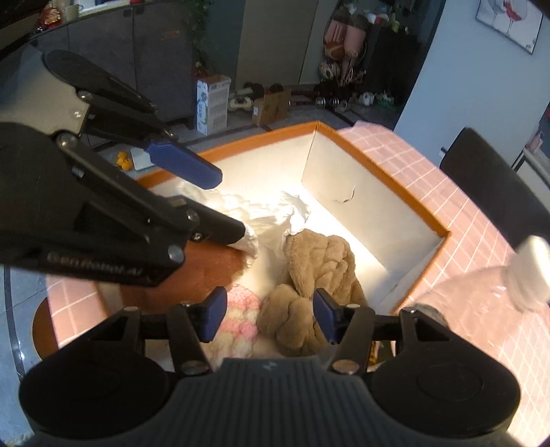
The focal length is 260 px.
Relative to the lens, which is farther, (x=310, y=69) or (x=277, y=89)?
(x=310, y=69)

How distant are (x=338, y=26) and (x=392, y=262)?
9.300ft

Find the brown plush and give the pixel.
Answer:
(318, 268)

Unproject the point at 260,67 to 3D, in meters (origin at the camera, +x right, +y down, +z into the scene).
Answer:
(-0.103, -1.474, 1.973)

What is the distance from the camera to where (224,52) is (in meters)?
1.670

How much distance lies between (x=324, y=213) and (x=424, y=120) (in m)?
1.777

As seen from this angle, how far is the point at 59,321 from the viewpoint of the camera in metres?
0.214

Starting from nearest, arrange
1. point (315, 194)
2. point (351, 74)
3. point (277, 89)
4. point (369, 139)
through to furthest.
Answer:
point (315, 194)
point (369, 139)
point (277, 89)
point (351, 74)

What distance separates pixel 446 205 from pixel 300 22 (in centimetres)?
229.9

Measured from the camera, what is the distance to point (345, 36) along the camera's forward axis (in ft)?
6.775

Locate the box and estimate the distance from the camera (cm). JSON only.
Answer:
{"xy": [377, 165], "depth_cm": 26.7}

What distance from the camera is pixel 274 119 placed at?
1.875 meters

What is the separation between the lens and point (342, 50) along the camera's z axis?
6.953 feet

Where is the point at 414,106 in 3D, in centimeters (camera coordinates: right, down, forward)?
(106.5, -93.7, 155.3)

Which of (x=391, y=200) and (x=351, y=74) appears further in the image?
(x=351, y=74)

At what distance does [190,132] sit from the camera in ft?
5.559

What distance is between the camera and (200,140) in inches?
64.58

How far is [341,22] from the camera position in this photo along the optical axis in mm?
1977

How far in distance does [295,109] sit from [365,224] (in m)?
2.100
